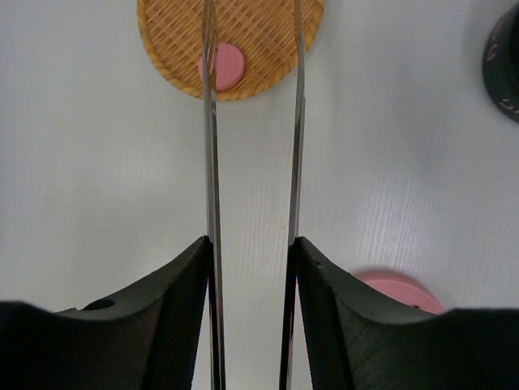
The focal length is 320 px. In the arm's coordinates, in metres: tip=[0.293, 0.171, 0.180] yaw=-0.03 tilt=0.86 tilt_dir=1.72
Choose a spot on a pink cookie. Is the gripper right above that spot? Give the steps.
Pink cookie: pixel (229, 57)
Spot straight below the gripper: (287, 214)
Offset right in the picture ≈ -0.051 m
Offset up in the picture ≈ 0.145 m
Picture right, in the arm's axes = (cos(yaw), sin(yaw)) = (cos(-0.03), sin(-0.03)) = (1.000, -0.030)
Picture up, in the arm's axes = (-sin(yaw), cos(yaw)) = (0.030, 1.000)
Move = offset right * picture right + offset up * picture up = -0.051 * (1.000, -0.030) + 0.145 * (0.030, 1.000) = (-0.047, 0.147) m
Target = tip + move = (0.293, 0.171) + (-0.047, 0.147) = (0.246, 0.318) m
Length of the move = sqrt((-0.047)^2 + 0.147^2) = 0.154 m
Lined up (within 0.02 m)? 0.154 >= 0.02, so no
